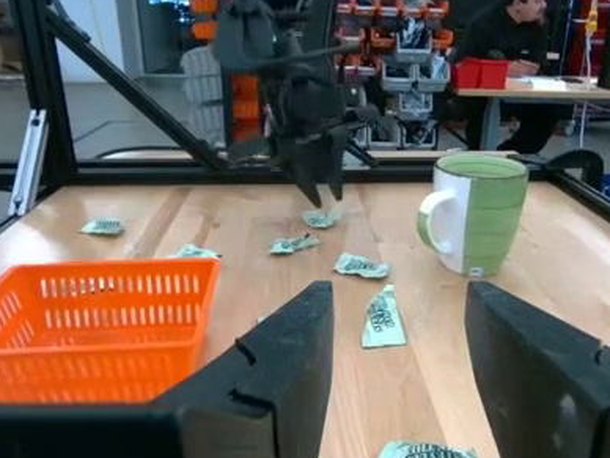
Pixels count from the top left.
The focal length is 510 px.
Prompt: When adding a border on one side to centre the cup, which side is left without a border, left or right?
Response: left

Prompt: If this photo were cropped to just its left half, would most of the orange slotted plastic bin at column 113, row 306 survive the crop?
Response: yes

